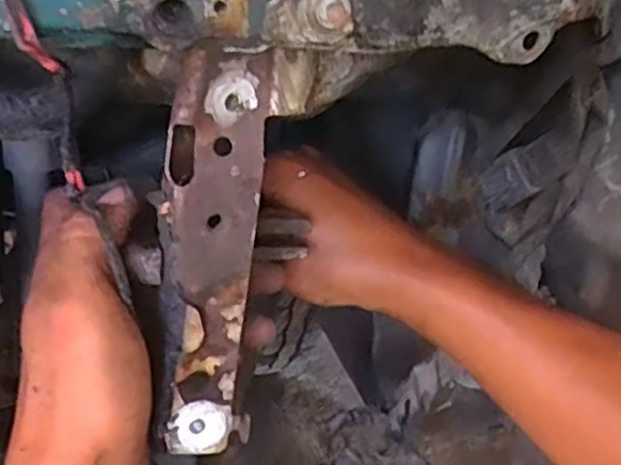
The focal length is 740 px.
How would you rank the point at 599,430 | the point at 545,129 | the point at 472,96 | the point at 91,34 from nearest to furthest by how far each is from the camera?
the point at 91,34, the point at 599,430, the point at 545,129, the point at 472,96

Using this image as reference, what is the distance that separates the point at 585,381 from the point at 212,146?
0.191m

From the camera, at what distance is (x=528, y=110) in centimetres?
40.2

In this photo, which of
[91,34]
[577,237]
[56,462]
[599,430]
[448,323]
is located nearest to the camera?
[91,34]

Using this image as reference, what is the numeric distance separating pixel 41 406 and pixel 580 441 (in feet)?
0.741

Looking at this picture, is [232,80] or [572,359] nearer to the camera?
[232,80]

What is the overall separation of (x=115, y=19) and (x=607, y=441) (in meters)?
0.260

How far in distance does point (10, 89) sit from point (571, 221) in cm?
34.7

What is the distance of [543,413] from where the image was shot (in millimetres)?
337

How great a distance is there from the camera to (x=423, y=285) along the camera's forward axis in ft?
1.207

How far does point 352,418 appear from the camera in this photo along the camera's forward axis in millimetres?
497

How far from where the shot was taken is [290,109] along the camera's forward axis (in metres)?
0.292

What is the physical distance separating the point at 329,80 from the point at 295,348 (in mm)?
896

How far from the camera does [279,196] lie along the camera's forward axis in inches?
14.96

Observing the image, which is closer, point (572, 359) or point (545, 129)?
point (572, 359)

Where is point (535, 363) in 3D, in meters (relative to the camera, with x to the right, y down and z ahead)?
(0.103, 0.060, 0.339)

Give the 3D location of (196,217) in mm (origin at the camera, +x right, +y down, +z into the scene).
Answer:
(-44, -6, 287)

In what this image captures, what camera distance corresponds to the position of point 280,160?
1.267 ft

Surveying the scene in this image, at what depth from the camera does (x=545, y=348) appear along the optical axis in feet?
1.112

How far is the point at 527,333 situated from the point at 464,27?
0.151m

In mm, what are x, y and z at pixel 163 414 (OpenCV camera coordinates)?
(-62, 77, 315)

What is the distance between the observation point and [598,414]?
32.3 centimetres

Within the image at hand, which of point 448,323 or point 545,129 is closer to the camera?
point 448,323
